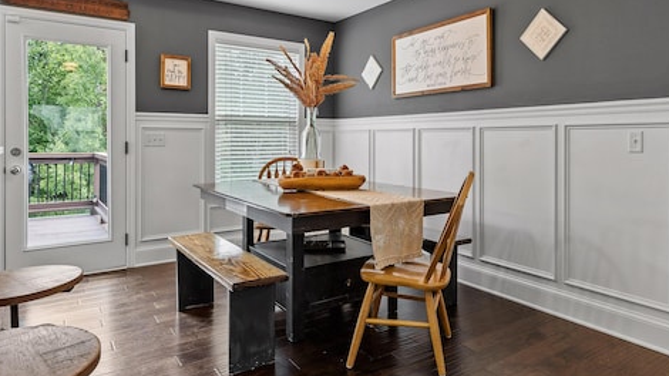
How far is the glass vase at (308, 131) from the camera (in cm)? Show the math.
Edge pixels: (310, 107), (310, 161)
True span ≈ 34.3 cm
Span in the image = 161 − 107 = 54 px
Focal length ≈ 460 px
Distance from the camera = focal length × true span / span in the image = 460 × 34.3 / 54 = 292.2 cm
